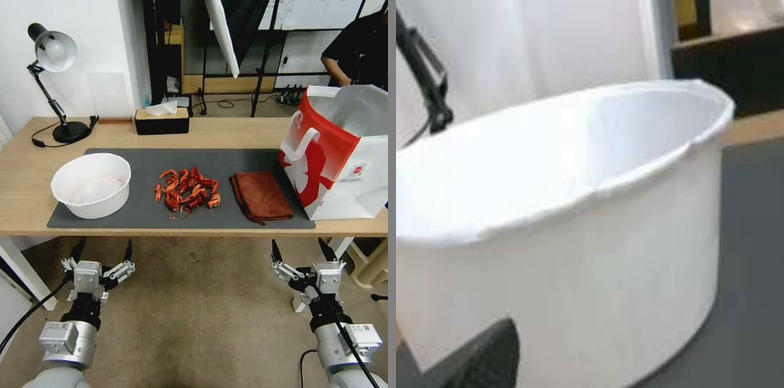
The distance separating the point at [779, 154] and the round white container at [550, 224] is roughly 32.5 centimetres.
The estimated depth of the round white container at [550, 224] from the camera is 26.6 centimetres.
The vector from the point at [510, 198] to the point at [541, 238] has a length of 20.6 centimetres.
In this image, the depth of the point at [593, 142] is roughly 47.8 centimetres.
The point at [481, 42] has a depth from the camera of 94.0 centimetres.
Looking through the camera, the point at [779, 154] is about 51.9 centimetres away.
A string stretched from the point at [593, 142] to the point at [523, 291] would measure 21.5 centimetres.
